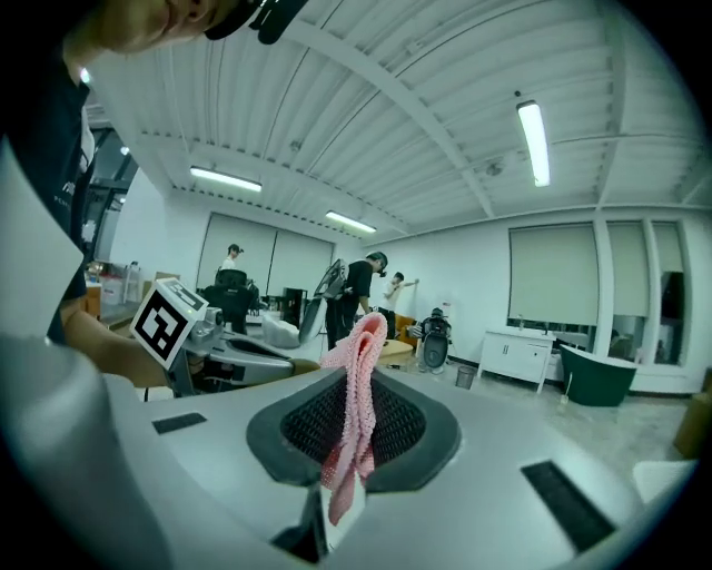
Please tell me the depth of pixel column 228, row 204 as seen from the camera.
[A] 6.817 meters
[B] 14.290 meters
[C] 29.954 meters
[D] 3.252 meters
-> D
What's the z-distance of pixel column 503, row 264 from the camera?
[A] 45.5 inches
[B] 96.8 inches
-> B
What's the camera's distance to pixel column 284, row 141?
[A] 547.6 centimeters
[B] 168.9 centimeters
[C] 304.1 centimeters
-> B
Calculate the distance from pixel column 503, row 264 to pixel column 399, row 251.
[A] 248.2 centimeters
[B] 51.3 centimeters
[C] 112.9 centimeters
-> A
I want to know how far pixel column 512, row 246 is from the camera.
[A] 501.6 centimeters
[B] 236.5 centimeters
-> B
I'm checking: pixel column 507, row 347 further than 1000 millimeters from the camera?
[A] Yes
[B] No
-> A
